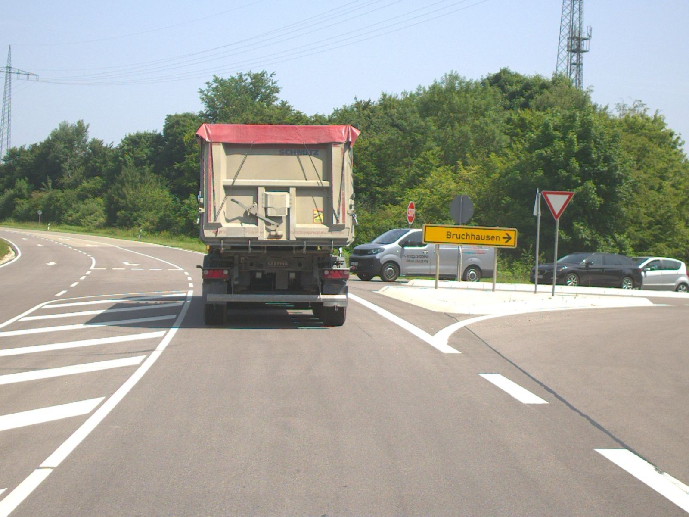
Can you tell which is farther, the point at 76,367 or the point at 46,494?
the point at 76,367

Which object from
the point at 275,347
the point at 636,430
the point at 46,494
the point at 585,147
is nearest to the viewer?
the point at 46,494

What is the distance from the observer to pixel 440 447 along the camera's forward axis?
10.7m

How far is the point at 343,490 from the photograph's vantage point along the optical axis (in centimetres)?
890

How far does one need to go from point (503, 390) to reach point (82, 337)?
8.66m

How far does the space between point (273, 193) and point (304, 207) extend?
0.56 meters

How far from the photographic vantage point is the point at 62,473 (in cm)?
938

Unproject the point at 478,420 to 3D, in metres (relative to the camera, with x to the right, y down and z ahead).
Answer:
(1.13, 1.36, 12.50)

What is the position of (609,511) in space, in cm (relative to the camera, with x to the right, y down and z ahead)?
(149, 141, 834)

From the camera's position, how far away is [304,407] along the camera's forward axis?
520 inches

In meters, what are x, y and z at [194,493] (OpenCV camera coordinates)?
(-0.88, 1.37, 8.66)

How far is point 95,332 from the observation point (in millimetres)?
22742

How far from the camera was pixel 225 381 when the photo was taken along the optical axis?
15559mm

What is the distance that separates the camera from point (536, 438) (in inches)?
444

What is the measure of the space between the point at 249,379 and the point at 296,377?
0.74 metres

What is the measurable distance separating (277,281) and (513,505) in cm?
1814

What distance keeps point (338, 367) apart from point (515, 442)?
20.5ft

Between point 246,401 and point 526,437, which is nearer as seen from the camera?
point 526,437

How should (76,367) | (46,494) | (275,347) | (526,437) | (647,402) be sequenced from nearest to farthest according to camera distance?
1. (46,494)
2. (526,437)
3. (647,402)
4. (76,367)
5. (275,347)

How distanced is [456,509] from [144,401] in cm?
562

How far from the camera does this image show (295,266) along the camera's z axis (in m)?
24.6

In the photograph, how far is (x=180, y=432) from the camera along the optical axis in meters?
11.3
